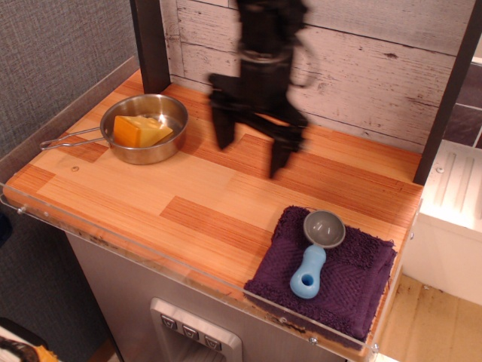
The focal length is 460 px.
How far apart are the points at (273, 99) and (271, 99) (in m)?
0.004
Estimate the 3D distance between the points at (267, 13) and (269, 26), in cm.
0.9
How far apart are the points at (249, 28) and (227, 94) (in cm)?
8.0
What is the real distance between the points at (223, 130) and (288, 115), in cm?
7.5
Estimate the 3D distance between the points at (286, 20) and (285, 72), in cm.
5.6
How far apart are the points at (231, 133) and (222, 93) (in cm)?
4.4
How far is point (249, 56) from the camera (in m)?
0.341
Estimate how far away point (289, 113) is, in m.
0.370
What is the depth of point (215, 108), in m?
0.403
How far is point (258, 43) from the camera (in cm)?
33.7
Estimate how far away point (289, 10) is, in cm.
31.1
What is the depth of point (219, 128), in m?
0.414
